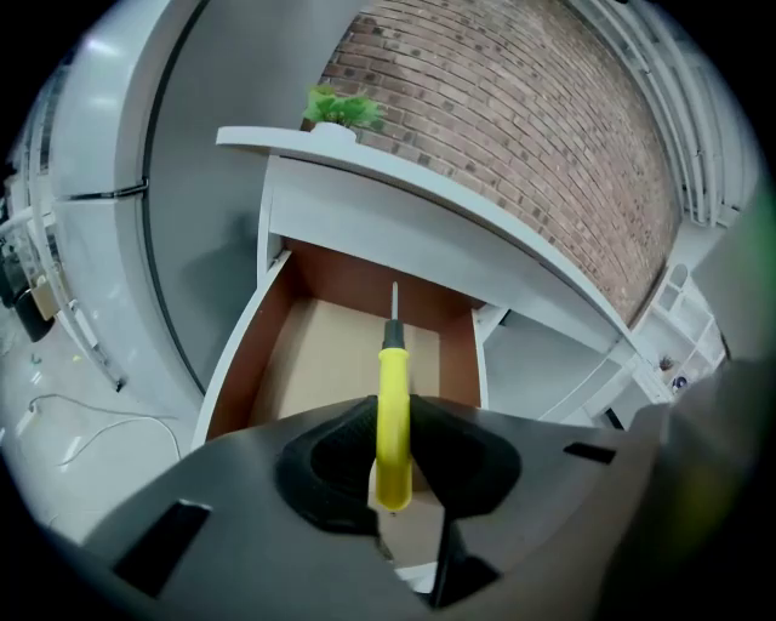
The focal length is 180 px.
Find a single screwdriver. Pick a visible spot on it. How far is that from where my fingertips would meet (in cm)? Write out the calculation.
Where the fingertips would meet: at (400, 393), depth ≈ 11.0 cm
Single screwdriver: at (391, 406), depth ≈ 9.4 cm
Forward = object depth − fingertip depth = 9.4 − 11.0 = -1.6 cm
Right of the fingertips ≈ -0.6 cm
Down from the fingertips ≈ 0.0 cm
Total distance = √(forward² + right² + down²) = √((-1.6)² + (-0.6)² + 0.0²) = 1.7 cm
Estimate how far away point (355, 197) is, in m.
0.148
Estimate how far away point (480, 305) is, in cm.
25.9
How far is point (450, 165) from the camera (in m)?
0.535
